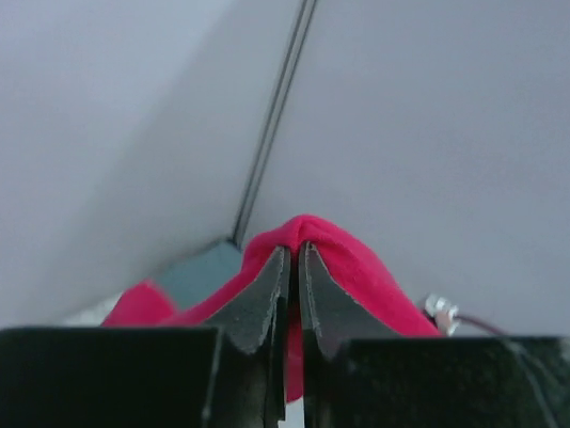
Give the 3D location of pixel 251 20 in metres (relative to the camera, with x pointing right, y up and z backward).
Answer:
(-0.063, 0.361, -0.770)

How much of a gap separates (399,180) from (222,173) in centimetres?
39.4

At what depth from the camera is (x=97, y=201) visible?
720mm

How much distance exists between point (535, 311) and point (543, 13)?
52.0 centimetres

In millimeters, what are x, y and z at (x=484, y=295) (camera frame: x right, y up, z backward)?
(393, -160, -816)

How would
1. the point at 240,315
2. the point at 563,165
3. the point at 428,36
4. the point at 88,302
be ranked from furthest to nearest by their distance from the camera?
1. the point at 88,302
2. the point at 428,36
3. the point at 563,165
4. the point at 240,315

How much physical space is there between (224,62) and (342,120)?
10.87 inches

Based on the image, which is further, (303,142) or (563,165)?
(303,142)

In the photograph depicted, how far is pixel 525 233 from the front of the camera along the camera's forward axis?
73.7 centimetres

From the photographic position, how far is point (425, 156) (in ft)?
2.65

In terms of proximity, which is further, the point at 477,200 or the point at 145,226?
the point at 145,226

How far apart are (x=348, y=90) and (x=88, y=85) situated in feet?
1.65

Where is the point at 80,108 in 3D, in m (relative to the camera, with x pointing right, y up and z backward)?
(-0.292, 0.151, -0.599)

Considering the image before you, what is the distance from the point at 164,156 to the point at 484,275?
654mm

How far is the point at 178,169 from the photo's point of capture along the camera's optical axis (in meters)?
0.84

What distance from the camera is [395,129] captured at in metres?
0.83

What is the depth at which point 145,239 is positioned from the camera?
2.863 feet

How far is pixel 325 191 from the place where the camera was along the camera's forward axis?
96.9 centimetres

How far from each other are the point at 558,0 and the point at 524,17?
0.05 metres

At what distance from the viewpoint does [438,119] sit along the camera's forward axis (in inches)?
30.46

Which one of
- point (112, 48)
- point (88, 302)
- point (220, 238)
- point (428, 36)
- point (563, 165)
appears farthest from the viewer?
point (220, 238)

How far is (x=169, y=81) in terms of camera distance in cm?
69.9

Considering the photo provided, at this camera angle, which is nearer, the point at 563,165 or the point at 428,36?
the point at 563,165
